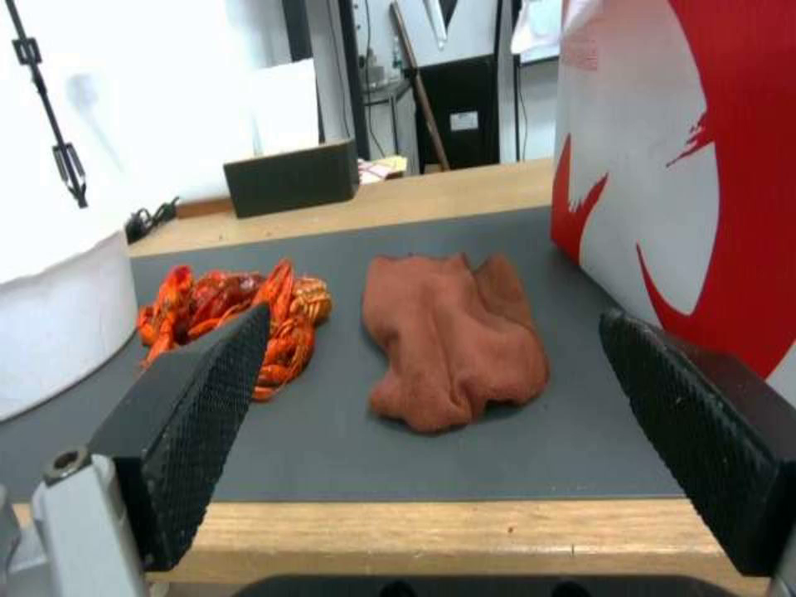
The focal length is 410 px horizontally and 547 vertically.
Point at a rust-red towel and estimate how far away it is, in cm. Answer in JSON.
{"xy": [451, 335], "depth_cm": 28.9}
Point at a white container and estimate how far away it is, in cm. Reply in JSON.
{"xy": [59, 306], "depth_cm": 35.6}
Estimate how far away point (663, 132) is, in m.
0.250
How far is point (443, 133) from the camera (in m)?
2.640
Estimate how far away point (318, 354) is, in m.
0.356
